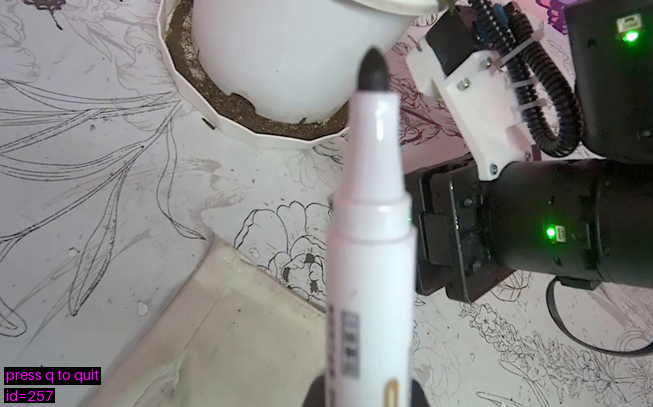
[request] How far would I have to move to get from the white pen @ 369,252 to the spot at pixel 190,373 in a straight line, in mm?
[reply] Roughly 201 mm
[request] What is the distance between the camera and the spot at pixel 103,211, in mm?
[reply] Roughly 248 mm
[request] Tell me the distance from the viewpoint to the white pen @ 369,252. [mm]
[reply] Roughly 58 mm
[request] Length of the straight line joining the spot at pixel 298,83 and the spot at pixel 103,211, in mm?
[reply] Roughly 131 mm
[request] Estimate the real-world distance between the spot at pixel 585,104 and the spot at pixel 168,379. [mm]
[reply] Roughly 228 mm
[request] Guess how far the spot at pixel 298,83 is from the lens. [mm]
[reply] Roughly 270 mm
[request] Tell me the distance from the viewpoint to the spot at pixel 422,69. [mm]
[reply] Roughly 242 mm
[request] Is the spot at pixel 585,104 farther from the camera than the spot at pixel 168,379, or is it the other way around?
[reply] The spot at pixel 168,379
